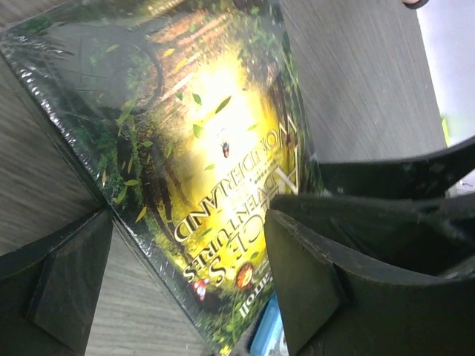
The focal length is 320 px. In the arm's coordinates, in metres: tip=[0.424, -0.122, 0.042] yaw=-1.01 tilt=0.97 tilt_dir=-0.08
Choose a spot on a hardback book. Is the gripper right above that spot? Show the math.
Hardback book: at (156, 84)
Where the gripper would land: (169, 213)
Offset right in the picture ≈ -0.008 m
Offset up in the picture ≈ 0.061 m
Picture right, in the arm's axes = (cos(yaw), sin(yaw)) = (cos(-1.01), sin(-1.01)) = (0.532, -0.847)
Picture up, in the arm's axes = (-sin(yaw), cos(yaw)) = (0.847, 0.532)
Move = offset right · picture right + offset up · picture up = -0.008 · (0.532, -0.847) + 0.061 · (0.847, 0.532) = (0.047, 0.039) m
Goal = tip + move = (0.424, -0.122) + (0.047, 0.039) = (0.471, -0.083) m
Length of the move = √(0.047² + 0.039²) = 0.061 m
Lined up (within 0.02 m)? 0.061 ≥ 0.02, so no
